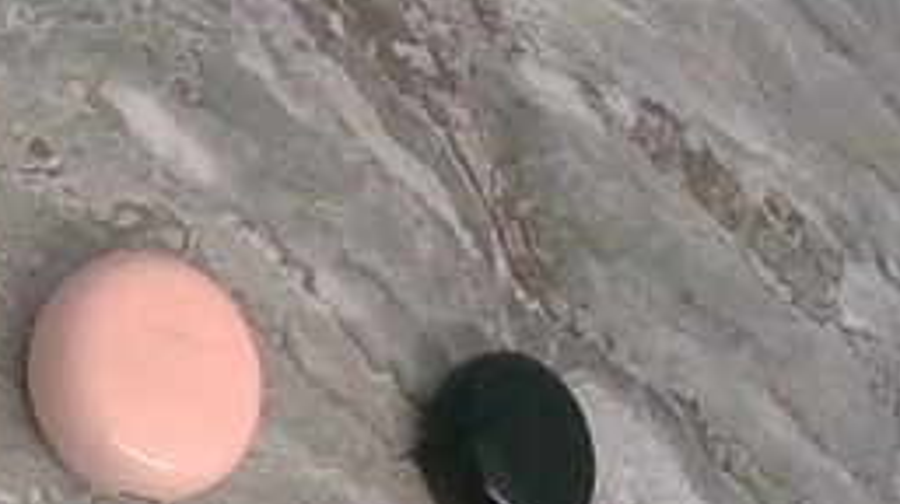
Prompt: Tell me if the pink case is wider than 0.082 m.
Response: no

